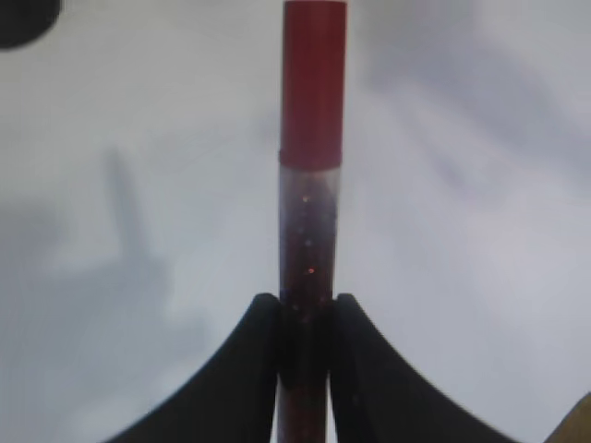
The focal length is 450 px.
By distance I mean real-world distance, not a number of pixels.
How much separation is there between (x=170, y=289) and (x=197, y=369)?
52 mm

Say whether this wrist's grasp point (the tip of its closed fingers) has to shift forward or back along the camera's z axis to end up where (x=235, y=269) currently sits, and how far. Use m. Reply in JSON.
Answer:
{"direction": "forward", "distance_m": 0.179}

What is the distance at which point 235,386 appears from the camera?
7.7cm

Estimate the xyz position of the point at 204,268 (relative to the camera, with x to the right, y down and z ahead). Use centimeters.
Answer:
(-6.0, 4.0, 29.6)

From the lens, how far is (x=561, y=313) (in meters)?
0.332

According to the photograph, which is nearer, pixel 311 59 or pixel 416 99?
pixel 311 59

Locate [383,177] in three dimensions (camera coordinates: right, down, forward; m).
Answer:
(0.064, -0.021, 0.334)

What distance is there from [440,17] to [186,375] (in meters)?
0.335

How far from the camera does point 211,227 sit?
30.4 cm

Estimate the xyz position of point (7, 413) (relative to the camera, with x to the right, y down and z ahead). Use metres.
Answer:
(-0.163, 0.117, 0.258)

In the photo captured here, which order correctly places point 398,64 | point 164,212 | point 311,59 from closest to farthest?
point 311,59 → point 164,212 → point 398,64

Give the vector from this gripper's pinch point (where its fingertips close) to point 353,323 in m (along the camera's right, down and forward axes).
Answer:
(0.010, -0.006, -0.021)

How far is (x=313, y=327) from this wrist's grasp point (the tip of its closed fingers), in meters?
0.013

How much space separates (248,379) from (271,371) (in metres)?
0.020

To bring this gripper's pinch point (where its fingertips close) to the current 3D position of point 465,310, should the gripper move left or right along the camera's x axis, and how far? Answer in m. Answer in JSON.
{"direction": "right", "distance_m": 0.116}

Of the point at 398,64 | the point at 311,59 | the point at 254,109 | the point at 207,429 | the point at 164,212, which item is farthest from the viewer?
the point at 398,64

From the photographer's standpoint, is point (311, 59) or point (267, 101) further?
point (267, 101)

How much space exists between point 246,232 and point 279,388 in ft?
0.643

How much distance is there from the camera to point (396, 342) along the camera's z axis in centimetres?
30.5

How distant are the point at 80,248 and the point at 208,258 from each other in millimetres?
78

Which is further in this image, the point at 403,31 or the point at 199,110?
the point at 403,31

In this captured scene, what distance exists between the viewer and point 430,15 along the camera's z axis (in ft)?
1.241

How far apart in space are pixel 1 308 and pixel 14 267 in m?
0.025

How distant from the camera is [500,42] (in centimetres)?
38.2

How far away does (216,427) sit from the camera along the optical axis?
0.065 m

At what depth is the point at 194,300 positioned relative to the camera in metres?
0.290

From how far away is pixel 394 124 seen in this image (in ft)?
1.137
